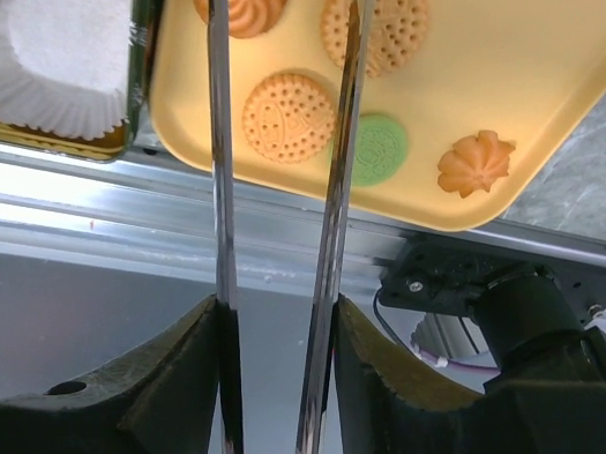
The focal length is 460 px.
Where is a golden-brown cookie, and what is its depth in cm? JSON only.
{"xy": [289, 120], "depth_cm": 23.3}
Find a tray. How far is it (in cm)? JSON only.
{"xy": [520, 53], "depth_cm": 22.8}
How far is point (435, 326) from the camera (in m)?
0.382
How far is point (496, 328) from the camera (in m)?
0.316
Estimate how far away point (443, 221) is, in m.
0.296
